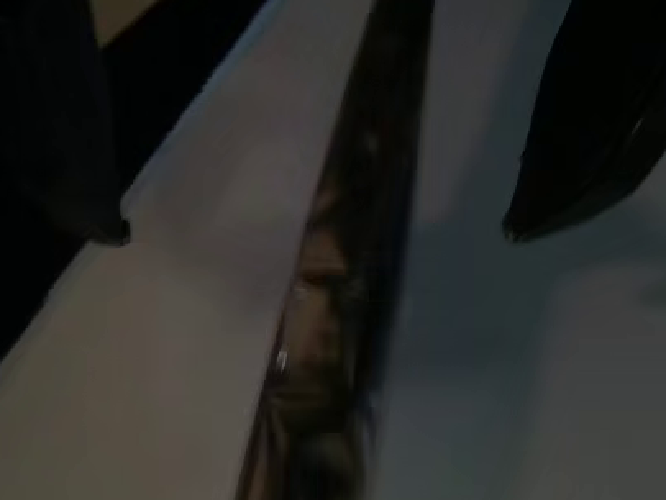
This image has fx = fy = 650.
Prompt: Need depth of the point at (656,131) from the camera.
Response: 8.3 cm

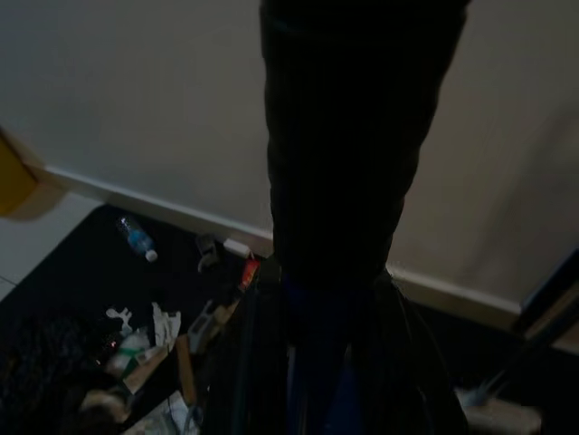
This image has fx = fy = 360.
Prompt: Need depth of the point at (77,391) from the camera.
Response: 74.2 cm

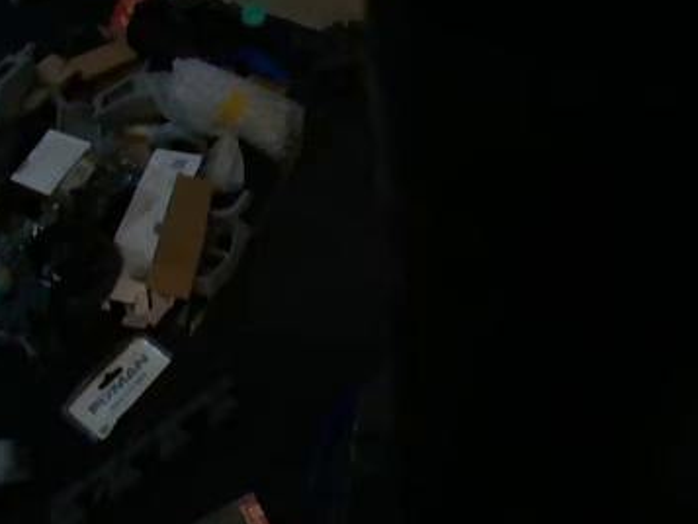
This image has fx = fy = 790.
Prompt: Need depth of the point at (284,53) from the camera.
Response: 99.3 cm

